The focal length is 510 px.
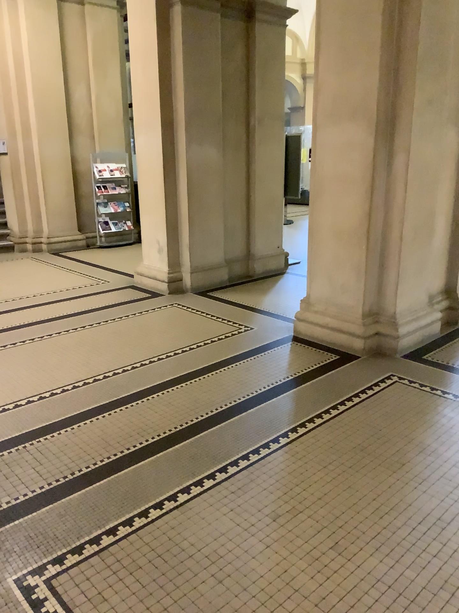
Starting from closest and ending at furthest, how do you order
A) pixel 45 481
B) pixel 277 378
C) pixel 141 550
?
pixel 141 550, pixel 45 481, pixel 277 378

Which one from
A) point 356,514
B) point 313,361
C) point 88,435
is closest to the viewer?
point 356,514

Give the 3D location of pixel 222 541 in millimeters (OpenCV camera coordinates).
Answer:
(-25, 989, 2084)

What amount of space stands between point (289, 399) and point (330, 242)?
145cm

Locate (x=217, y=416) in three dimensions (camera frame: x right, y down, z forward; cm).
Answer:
(-7, 72, 311)

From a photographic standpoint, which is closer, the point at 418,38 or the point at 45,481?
the point at 45,481

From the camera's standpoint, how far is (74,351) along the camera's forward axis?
4.14 meters

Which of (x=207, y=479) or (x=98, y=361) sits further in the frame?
(x=98, y=361)

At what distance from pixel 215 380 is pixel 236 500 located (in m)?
1.33

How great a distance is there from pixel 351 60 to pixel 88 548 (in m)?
3.51

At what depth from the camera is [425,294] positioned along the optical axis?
4.26m

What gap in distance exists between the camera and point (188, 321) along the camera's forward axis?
4.88 meters

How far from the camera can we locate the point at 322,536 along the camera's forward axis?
211 cm

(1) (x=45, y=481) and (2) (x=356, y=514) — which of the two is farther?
(1) (x=45, y=481)

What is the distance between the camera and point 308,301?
14.6 ft

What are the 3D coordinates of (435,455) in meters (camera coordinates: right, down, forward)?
(1.08, 0.81, 2.66)

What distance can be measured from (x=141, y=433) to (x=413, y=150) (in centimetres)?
286

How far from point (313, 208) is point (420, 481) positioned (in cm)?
243

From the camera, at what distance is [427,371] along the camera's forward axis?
374 cm

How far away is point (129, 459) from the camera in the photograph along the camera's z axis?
266cm

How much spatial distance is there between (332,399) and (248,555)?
1.47m

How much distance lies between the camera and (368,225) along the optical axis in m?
3.98

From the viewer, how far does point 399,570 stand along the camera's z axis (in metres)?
1.94
